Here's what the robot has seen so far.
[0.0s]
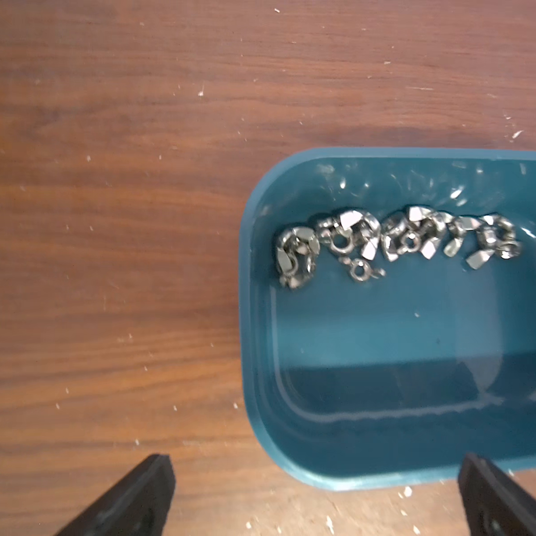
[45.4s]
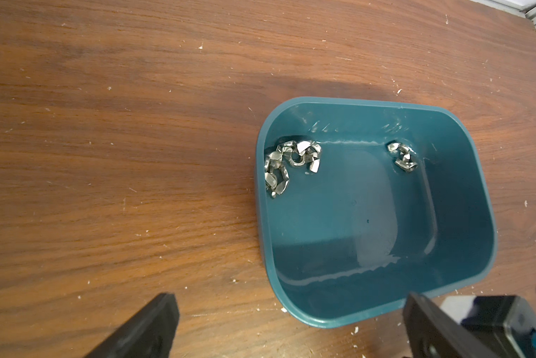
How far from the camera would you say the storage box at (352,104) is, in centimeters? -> approximately 21.4 cm
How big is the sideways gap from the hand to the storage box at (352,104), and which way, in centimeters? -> 5.8 cm to the right
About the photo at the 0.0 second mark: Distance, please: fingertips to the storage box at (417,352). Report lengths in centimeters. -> approximately 14.6 cm
